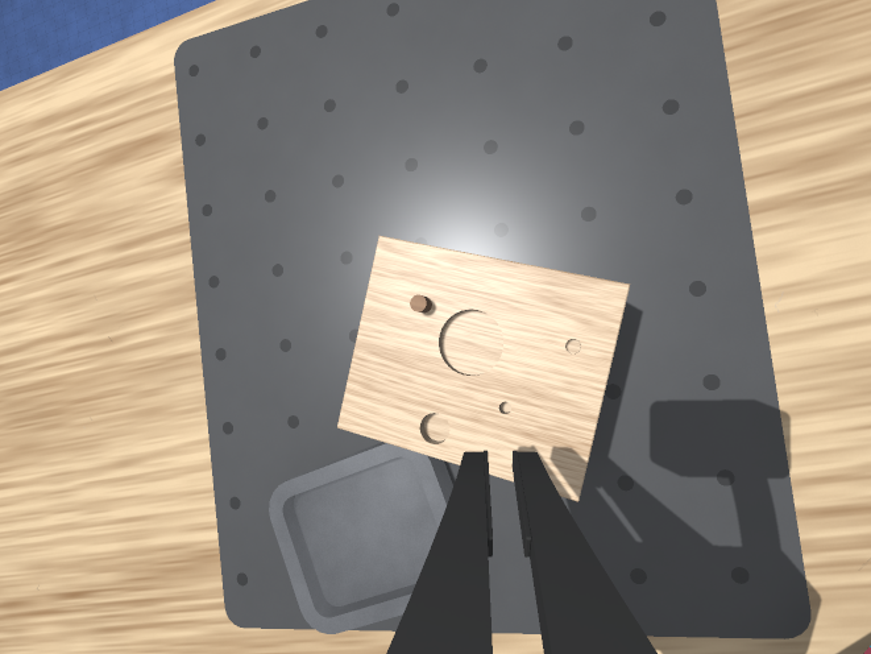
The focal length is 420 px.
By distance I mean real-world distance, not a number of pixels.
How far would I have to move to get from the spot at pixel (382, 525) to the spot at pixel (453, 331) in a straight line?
about 12.2 centimetres
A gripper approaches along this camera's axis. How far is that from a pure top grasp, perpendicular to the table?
about 17 deg
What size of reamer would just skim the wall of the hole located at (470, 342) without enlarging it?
about 2.9 centimetres
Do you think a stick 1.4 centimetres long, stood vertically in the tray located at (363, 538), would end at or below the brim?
nope
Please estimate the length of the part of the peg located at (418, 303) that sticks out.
about 0.8 centimetres
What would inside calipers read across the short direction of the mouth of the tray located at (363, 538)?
about 6.7 centimetres
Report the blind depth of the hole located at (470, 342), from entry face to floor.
about 0.5 centimetres
